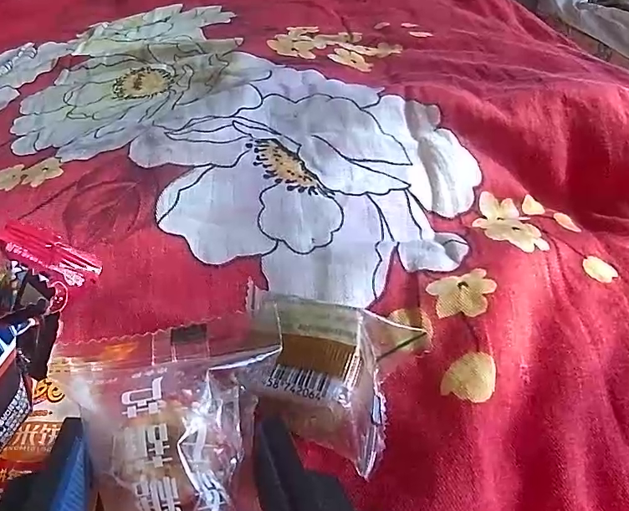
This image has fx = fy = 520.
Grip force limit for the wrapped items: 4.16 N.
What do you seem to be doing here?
You seem to be picking up or sorting packaged snacks on a flowered cloth.
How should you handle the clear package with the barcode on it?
Grip it gently so you don't crush what's inside or tear the wrapper.
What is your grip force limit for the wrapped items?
4.16 N
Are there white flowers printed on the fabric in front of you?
Yes, large white flowers are printed on the fabric.
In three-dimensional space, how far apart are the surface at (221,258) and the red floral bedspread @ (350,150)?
The distance is about 2.9 inches.
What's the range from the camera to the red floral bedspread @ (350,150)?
8.3 inches or so.
